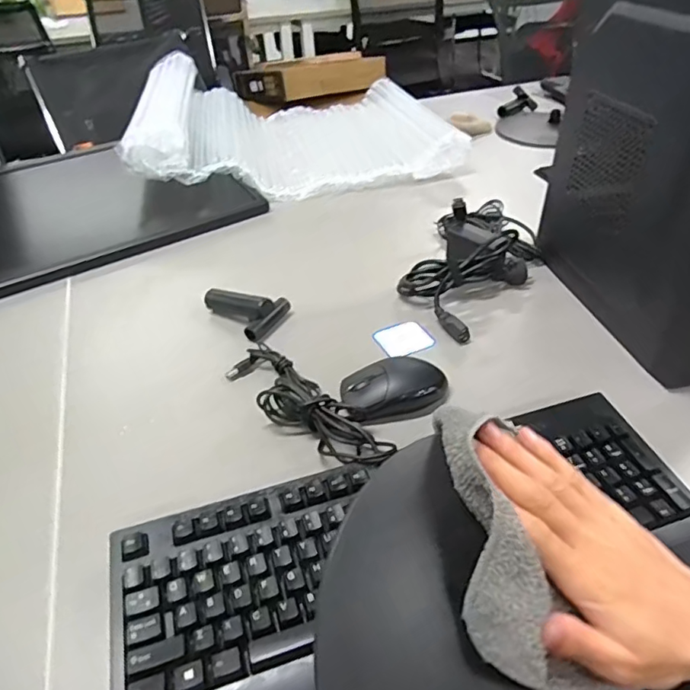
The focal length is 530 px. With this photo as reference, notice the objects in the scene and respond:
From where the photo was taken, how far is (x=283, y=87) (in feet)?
7.648

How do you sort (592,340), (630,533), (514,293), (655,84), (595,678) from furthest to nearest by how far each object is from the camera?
(514,293)
(592,340)
(655,84)
(630,533)
(595,678)

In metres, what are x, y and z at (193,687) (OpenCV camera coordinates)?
(-0.095, 0.215, 0.332)

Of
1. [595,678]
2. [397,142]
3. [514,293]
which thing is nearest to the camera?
[595,678]

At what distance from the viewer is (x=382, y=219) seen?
0.876 metres

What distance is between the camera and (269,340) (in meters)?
0.626

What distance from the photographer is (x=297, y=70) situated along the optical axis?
2325 mm

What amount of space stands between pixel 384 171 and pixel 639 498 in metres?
0.722

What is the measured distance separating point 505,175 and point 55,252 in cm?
92.3

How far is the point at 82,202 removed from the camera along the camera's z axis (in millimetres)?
1104

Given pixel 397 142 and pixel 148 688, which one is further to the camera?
pixel 397 142

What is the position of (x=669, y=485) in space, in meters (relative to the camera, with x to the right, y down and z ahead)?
(0.262, 0.114, 0.428)

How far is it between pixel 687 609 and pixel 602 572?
0.053 meters

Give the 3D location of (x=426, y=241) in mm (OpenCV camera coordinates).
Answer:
(127, -161, 820)

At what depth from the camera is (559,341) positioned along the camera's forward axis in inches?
25.51

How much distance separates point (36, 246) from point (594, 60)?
1037mm

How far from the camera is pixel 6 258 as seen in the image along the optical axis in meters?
1.057

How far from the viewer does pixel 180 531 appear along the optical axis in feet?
1.343

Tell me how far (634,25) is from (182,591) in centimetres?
63.3

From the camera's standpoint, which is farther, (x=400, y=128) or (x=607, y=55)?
(x=400, y=128)

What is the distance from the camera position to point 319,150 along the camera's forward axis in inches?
42.49

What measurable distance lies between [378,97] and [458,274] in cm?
78.5

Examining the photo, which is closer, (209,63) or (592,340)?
(592,340)
